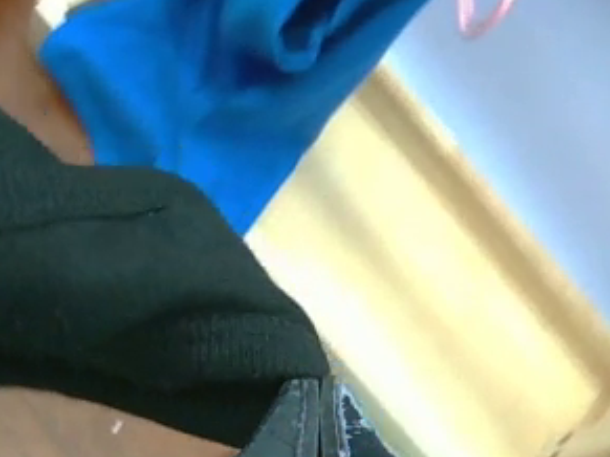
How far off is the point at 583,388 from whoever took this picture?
75.3 cm
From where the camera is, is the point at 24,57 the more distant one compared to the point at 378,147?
no
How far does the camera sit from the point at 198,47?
66.4 cm
